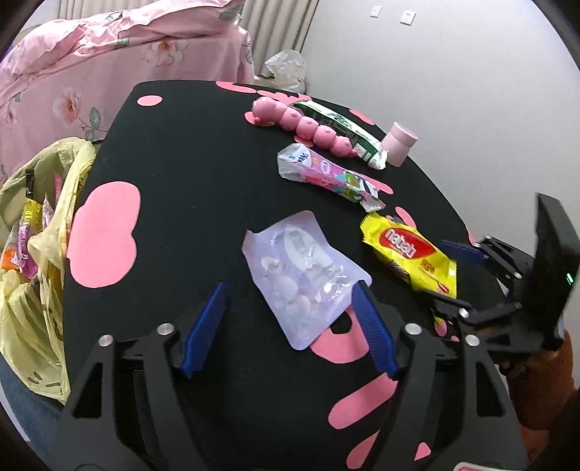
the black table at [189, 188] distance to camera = 16.1 centimetres
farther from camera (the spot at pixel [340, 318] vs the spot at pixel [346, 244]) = The spot at pixel [346, 244]
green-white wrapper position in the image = [337, 126]
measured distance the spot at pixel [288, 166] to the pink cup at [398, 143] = 23.3 centimetres
